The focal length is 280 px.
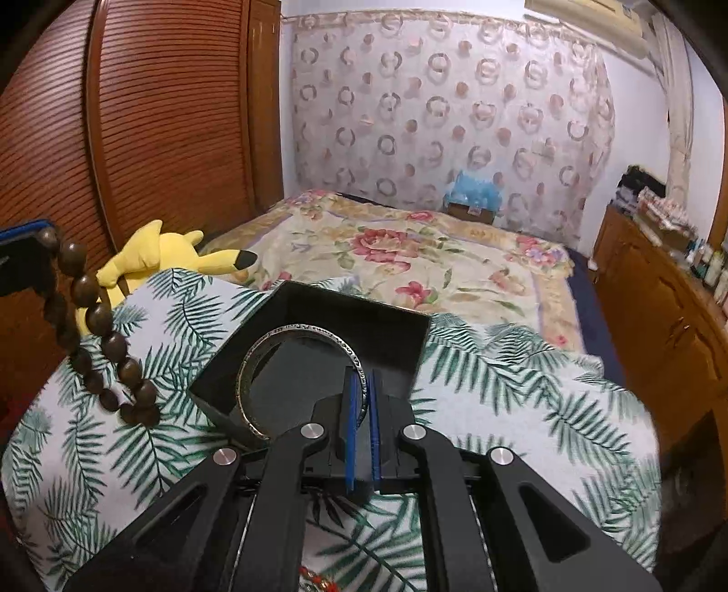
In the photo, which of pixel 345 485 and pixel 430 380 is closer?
pixel 345 485

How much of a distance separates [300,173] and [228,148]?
1208mm

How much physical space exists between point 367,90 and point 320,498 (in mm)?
2098

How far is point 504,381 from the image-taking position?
0.222 m

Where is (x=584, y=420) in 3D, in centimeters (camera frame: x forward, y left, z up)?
(17.9, -20.2, -10.3)

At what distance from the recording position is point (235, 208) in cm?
112.9

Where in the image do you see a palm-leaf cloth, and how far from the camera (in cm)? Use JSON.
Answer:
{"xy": [523, 387], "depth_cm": 21.5}

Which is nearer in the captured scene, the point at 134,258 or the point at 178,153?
the point at 134,258

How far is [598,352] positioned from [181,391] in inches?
37.42

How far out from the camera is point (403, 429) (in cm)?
7.9

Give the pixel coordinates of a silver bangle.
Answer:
(291, 335)

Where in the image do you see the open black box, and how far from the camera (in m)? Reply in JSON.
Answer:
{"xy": [401, 337], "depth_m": 0.215}

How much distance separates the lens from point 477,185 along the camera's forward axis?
162.4 centimetres

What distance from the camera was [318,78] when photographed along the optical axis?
152.2 cm

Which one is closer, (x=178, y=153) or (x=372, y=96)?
(x=178, y=153)

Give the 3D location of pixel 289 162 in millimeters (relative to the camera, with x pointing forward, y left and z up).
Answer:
(2026, 594, 1187)

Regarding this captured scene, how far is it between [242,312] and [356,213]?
1060 mm

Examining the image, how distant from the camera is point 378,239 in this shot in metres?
1.067

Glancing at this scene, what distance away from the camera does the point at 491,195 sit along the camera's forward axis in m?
1.594

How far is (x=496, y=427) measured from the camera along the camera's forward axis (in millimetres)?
188
